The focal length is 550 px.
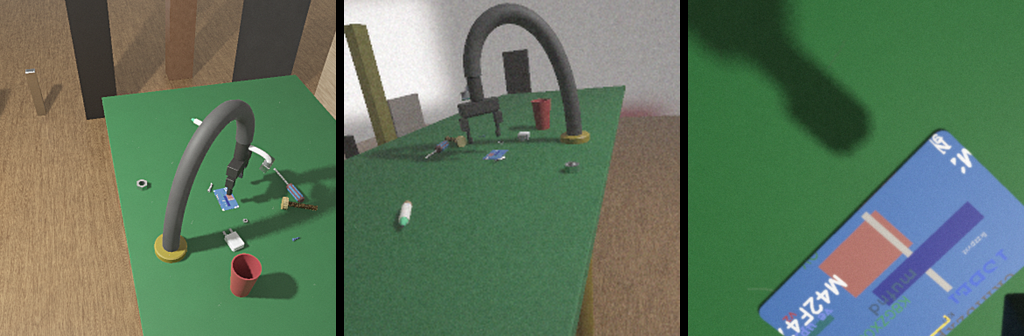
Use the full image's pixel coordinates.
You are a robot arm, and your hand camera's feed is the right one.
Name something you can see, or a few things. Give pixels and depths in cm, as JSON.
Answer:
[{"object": "card", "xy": [907, 266], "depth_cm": 17.9}]

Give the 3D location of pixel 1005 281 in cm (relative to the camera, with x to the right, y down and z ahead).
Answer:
(5.0, 3.8, 18.3)

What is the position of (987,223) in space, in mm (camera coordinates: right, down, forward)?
(42, 18, 177)

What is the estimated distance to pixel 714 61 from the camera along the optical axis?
15.7 centimetres

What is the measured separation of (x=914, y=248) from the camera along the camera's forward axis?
0.177 m

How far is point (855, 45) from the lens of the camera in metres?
0.158

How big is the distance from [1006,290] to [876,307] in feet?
0.145

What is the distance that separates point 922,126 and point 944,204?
2.6 cm

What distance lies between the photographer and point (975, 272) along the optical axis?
0.181 m

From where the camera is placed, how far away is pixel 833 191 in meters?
0.171

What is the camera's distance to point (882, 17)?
15.7 cm

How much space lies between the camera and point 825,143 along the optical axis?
6.54 inches

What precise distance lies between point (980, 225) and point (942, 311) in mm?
33

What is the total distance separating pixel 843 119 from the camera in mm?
164
